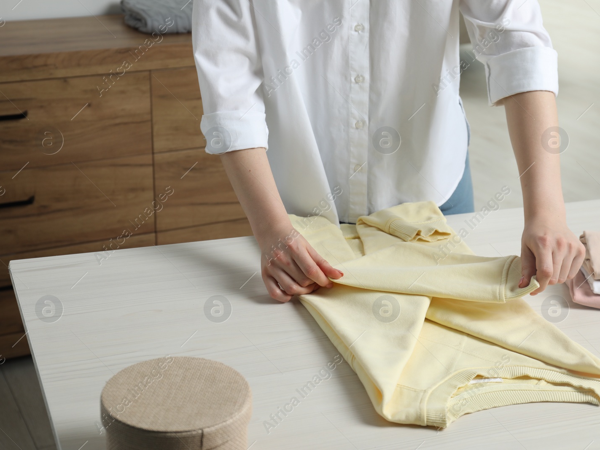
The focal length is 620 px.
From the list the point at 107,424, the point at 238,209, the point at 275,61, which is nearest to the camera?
the point at 107,424

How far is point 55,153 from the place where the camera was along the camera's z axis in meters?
1.87

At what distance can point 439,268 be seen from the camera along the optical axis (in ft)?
2.76

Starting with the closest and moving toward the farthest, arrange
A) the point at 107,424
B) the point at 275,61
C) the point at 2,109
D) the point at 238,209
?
the point at 107,424, the point at 275,61, the point at 2,109, the point at 238,209

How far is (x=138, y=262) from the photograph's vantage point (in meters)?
0.96

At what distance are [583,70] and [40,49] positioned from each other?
13.5 ft

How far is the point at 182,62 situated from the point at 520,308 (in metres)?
1.43

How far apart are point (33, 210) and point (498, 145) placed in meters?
2.73

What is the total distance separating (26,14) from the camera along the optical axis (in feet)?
6.92

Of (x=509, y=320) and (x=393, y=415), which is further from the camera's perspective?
(x=509, y=320)

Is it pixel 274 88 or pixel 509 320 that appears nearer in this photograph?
pixel 509 320

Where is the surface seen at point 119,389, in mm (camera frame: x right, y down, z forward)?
(-159, 145, 543)

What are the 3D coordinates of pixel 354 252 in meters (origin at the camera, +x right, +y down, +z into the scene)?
(0.09, 0.04, 0.99)

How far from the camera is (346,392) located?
0.70m

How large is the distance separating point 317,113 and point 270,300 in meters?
0.38

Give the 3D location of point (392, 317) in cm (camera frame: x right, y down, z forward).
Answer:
(12, 12, 80)

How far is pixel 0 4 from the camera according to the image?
6.75 feet

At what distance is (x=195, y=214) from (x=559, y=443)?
168cm

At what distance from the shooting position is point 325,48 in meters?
1.05

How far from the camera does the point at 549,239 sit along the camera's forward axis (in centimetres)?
84

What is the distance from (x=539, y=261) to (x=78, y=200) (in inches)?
60.1

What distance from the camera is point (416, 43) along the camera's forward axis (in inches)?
42.0

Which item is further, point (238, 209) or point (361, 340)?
point (238, 209)
